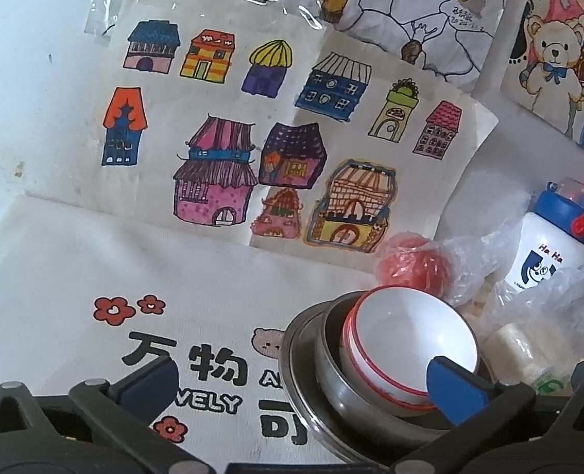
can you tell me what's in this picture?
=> a white bowl with a red rim sits in nested metal bowls on a pale surface with printed flowers and lettering, with colorful drawings of little houses behind it and dark gripper fingers at the bottom.
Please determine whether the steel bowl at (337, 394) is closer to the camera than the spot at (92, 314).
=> yes
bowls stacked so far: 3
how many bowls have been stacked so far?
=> 3 bowls have been stacked so far.
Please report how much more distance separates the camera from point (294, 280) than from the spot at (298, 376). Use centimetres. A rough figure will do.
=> 15
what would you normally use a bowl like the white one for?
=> it's normally used for holding or serving food.
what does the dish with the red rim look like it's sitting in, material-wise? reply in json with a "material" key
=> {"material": "metal"}
